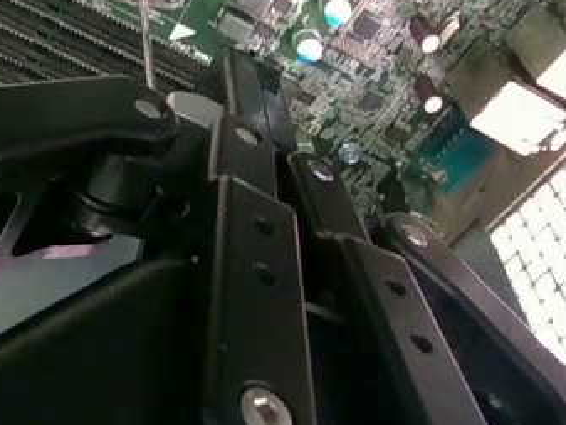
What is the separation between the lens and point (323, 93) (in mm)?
222

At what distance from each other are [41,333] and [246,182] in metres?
0.045

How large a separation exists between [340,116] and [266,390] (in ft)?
0.554

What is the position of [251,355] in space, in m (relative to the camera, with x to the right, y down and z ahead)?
(-0.003, 0.015, 0.071)

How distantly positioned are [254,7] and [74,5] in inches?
2.20

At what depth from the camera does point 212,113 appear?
0.424 ft

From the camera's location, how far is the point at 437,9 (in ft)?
0.671

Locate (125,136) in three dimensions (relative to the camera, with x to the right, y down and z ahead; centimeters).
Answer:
(-2.4, -1.2, 10.0)

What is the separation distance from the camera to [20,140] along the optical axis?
0.085m

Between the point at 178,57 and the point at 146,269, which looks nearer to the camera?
the point at 146,269

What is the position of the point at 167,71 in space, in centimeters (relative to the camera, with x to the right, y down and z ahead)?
(-3.7, -4.6, 21.0)

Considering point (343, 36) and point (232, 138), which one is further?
point (343, 36)

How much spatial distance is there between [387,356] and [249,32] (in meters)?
0.136

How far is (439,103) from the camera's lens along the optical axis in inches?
8.41

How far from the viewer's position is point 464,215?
0.226m

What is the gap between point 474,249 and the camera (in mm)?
219

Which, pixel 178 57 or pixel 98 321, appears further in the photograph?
pixel 178 57

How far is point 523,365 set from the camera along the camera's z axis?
0.341 ft

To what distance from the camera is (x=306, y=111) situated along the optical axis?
226 millimetres

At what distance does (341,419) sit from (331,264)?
2.7cm

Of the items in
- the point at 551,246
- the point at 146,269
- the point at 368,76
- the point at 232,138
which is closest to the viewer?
the point at 146,269

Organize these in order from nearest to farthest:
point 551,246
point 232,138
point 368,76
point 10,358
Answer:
1. point 10,358
2. point 232,138
3. point 551,246
4. point 368,76

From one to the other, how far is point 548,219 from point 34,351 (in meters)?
0.165
